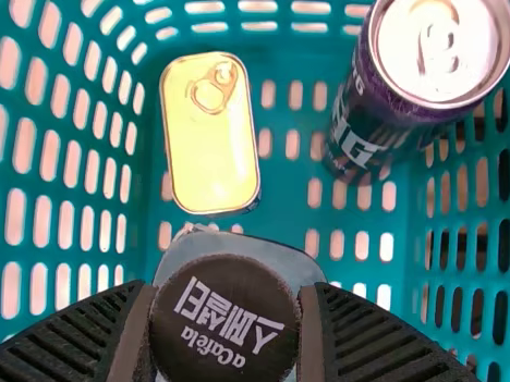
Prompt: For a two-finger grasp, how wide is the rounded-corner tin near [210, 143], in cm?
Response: I'd say 5.6 centimetres.

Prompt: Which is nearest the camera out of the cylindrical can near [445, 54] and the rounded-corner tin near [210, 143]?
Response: The cylindrical can is nearer the lens.

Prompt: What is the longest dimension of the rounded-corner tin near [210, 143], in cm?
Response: Maybe 10.2 centimetres.

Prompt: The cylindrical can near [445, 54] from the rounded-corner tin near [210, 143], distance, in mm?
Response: Approximately 146 millimetres.

